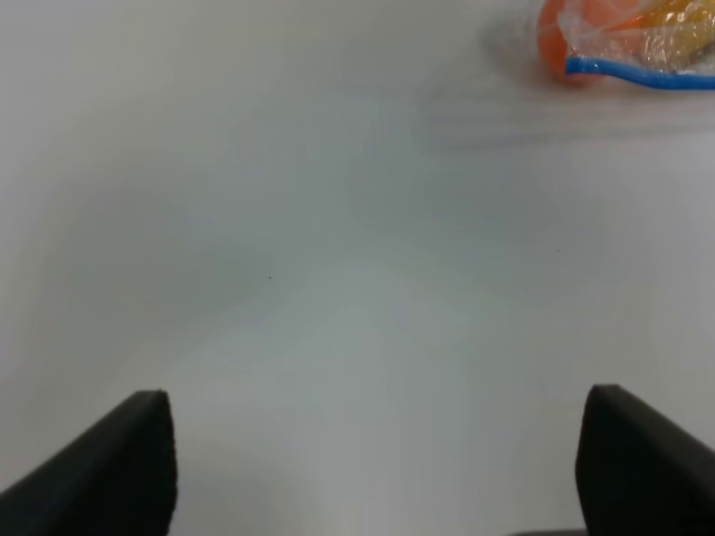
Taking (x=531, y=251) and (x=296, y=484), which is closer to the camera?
(x=296, y=484)

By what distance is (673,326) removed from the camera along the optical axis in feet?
1.333

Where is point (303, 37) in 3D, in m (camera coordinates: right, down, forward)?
(-0.049, -0.190, 0.551)

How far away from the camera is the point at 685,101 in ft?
1.711

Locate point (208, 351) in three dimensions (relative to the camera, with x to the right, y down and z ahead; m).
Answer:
(-0.088, 0.045, 0.383)

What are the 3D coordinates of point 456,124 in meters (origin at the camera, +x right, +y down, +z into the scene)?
(0.068, -0.109, 0.499)

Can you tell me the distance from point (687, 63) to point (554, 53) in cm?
10.2

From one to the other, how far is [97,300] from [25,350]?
0.151ft

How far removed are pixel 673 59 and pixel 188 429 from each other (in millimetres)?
434

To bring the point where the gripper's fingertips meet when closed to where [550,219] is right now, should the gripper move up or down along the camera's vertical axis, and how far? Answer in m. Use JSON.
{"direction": "up", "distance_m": 0.065}

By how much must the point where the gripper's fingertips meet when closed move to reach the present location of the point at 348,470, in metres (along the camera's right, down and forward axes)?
(-0.011, 0.071, 0.223)

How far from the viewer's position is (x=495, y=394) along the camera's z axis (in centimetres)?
37.5

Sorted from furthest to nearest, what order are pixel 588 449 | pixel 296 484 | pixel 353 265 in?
pixel 353 265, pixel 296 484, pixel 588 449

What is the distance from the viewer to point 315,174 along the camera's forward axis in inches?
18.34

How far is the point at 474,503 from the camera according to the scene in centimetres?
34.0

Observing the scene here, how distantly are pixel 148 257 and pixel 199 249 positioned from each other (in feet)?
0.102

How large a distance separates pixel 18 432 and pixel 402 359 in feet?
0.673

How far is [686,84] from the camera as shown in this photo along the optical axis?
0.459 meters

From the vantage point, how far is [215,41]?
543mm

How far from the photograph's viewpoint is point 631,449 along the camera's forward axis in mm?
103

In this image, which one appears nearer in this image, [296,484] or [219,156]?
[296,484]

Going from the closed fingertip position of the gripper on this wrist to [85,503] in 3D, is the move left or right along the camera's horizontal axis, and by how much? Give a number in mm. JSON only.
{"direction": "left", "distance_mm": 39}

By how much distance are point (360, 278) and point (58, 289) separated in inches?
7.03

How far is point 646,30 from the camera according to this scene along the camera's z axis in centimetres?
50.1

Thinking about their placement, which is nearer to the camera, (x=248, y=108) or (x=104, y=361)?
(x=104, y=361)

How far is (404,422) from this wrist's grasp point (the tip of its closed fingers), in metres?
0.245

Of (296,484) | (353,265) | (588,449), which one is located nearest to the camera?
(588,449)
